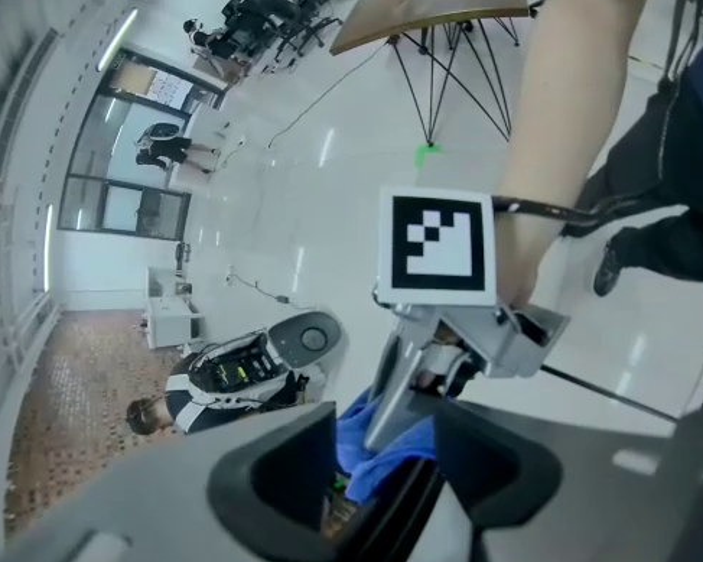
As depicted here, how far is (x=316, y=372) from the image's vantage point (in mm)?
1374

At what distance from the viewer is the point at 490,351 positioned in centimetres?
12.0

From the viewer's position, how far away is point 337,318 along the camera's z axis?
1.382 metres

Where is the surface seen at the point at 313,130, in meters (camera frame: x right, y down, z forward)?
(-0.344, -1.279, 1.692)

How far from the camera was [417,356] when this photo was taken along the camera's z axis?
0.126 metres

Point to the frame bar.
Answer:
(393,532)

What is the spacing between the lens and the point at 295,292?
1651 millimetres

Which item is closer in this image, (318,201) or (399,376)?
(399,376)

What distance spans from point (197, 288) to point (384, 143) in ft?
11.431

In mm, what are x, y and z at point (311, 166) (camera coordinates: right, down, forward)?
(-333, -907, 1655)

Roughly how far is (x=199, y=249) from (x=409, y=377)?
159.05 inches

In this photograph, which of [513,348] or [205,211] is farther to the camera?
[205,211]

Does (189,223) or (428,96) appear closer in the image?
(428,96)

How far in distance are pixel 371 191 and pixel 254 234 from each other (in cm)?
134.5

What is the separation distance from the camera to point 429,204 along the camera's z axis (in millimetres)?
113

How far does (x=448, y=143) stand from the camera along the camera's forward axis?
1.004 meters

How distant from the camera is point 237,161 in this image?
2.599 metres

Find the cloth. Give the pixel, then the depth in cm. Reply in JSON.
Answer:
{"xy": [373, 450], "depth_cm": 13.9}

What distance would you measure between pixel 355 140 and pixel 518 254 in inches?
62.82
